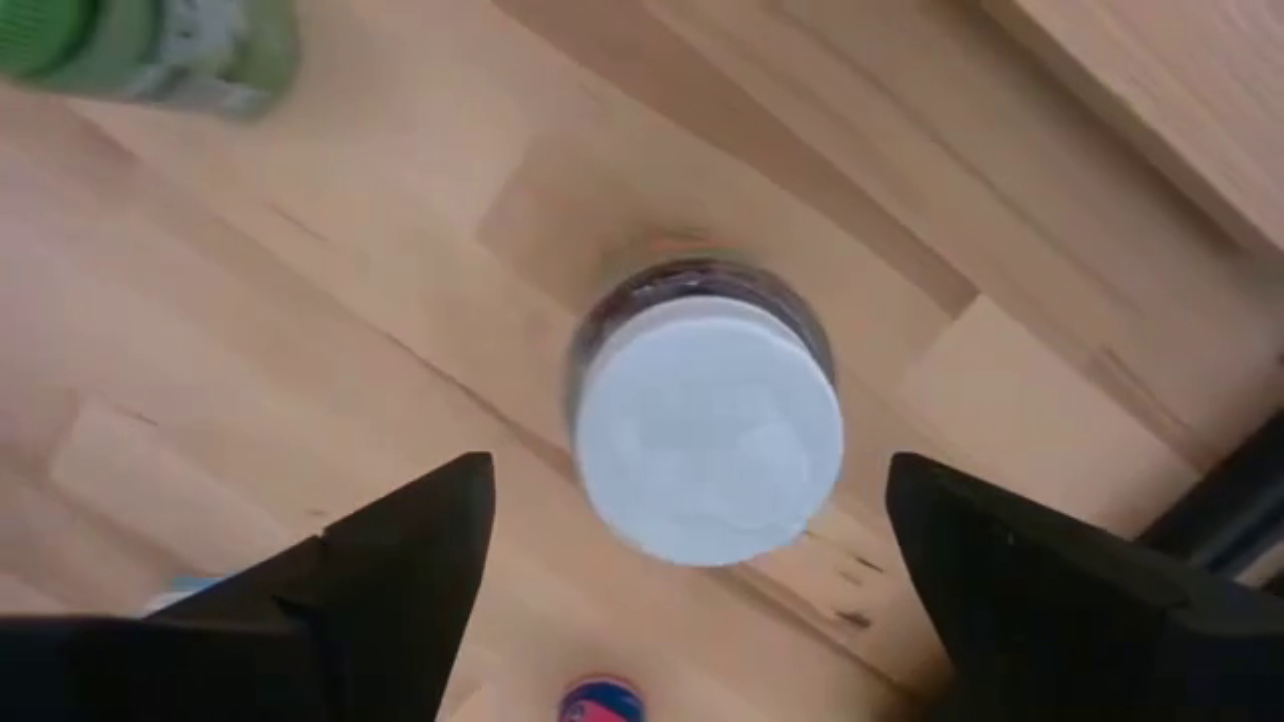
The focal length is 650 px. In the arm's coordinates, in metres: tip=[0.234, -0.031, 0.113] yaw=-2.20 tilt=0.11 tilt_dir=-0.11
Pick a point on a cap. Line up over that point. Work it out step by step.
Cap: pixel (707, 432)
Where the gripper would land: (699, 452)
Gap right in the image: about 0.002 m
Gap up in the image: about 0.004 m
Image right, in the arm's axes = (cos(yaw), sin(yaw)) = (cos(-2.20), sin(-2.20)) = (-0.589, -0.808)
Image up, in the arm's axes = (-sin(yaw), cos(yaw)) = (0.808, -0.589)
Move = gap right * image right + gap up * image up = 0.002 * (-0.589, -0.808) + 0.004 * (0.808, -0.589) = (0.002, -0.004) m
Goal = tip + move = (0.234, -0.031) + (0.002, -0.004) = (0.236, -0.035) m
Distance to move = sqrt(0.002^2 + (-0.004)^2) = 0.004 m
Lined up already (within 0.02 m)? 0.004 < 0.02, so yes
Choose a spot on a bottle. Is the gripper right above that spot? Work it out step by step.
Bottle: pixel (197, 57)
Where the gripper would land: (699, 452)
Gap right in the image: about -0.130 m
Gap up in the image: about 0.081 m
Image right, in the arm's axes = (cos(yaw), sin(yaw)) = (cos(-2.20), sin(-2.20)) = (-0.589, -0.808)
Image up, in the arm's axes = (-sin(yaw), cos(yaw)) = (0.808, -0.589)
Move = gap right * image right + gap up * image up = -0.130 * (-0.589, -0.808) + 0.081 * (0.808, -0.589) = (0.142, 0.057) m
Goal = tip + move = (0.234, -0.031) + (0.142, 0.057) = (0.376, 0.026) m
Distance to move = sqrt(0.142^2 + 0.057^2) = 0.153 m
Lined up (within 0.02 m)? 0.153 >= 0.02, so no
